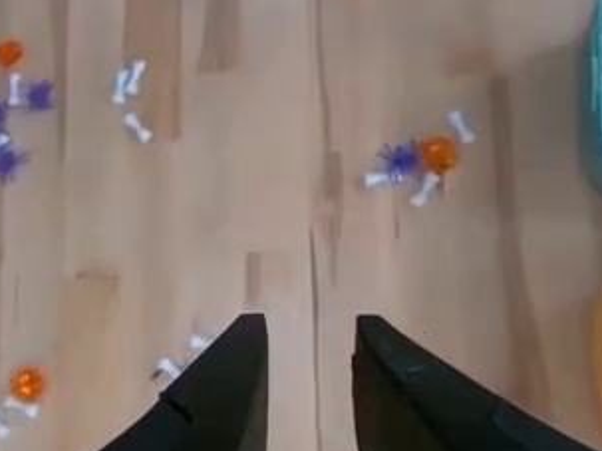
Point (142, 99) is 0 millimetres above the table.
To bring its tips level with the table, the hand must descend 309 millimetres.
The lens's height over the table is 420 millimetres.
